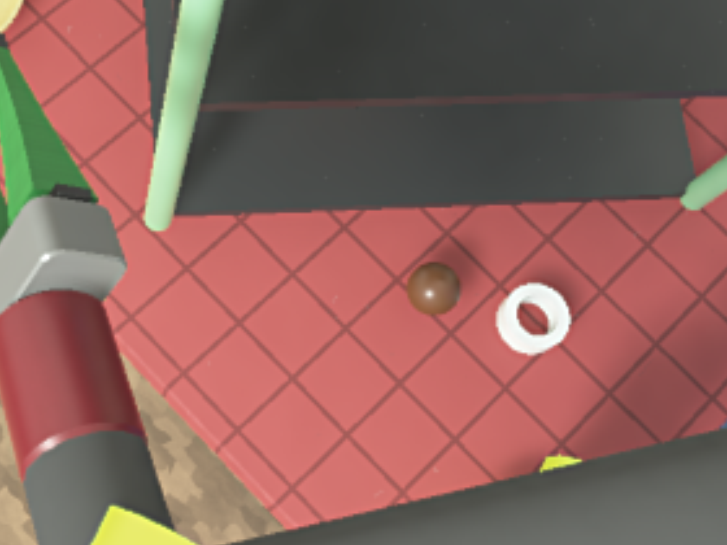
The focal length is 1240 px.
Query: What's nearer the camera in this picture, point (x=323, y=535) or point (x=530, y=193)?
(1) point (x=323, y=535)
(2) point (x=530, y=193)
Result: (1)
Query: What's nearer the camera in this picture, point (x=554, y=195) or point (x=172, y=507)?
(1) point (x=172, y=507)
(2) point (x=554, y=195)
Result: (2)
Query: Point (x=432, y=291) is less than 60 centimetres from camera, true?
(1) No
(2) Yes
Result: (1)
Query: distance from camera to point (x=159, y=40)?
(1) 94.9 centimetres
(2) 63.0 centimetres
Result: (1)
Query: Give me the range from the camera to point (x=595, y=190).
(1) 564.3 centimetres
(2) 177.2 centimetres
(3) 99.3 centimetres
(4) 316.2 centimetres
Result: (3)
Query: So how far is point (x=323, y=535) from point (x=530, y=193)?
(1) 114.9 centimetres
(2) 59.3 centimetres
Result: (2)
